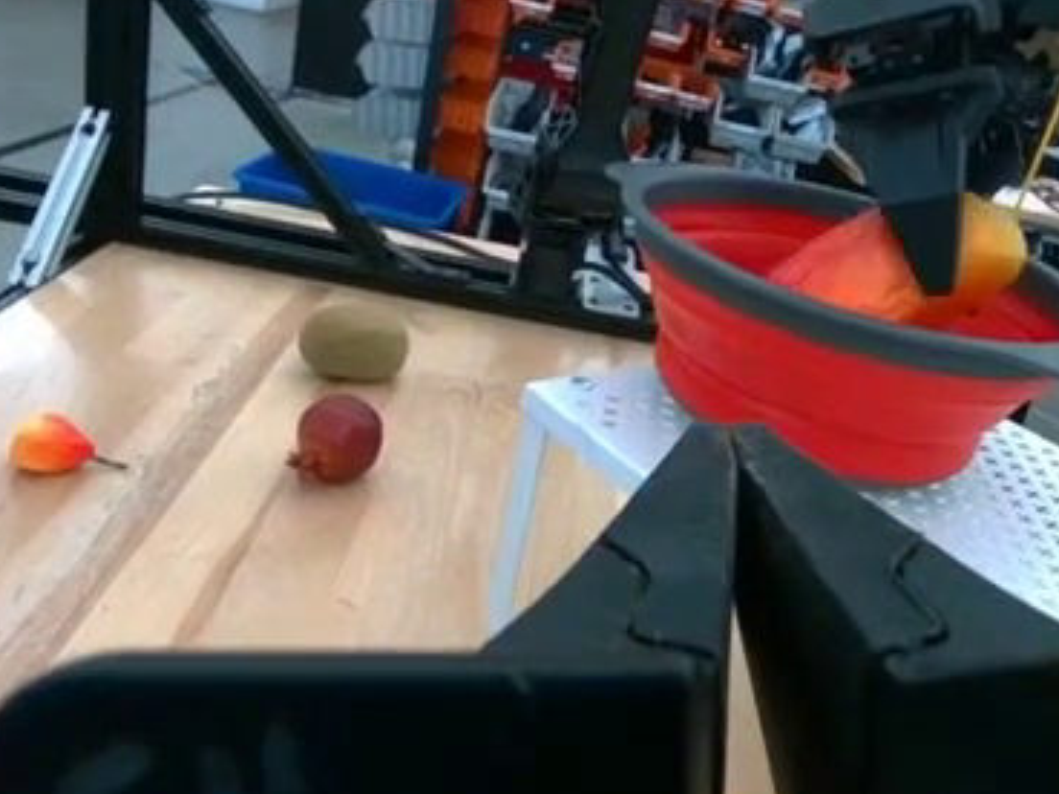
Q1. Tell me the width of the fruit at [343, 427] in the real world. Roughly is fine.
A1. about 4 centimetres

